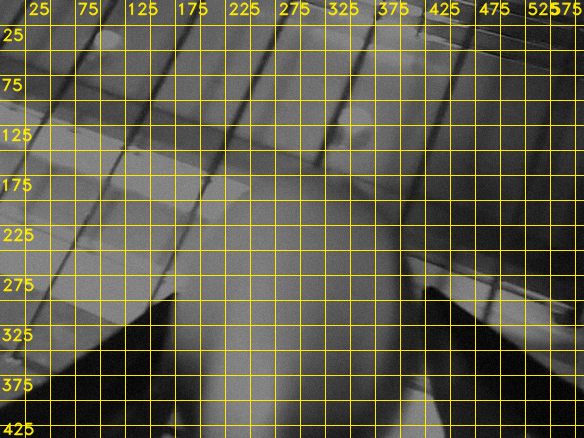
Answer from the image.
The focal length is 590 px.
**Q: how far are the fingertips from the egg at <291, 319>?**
37mm

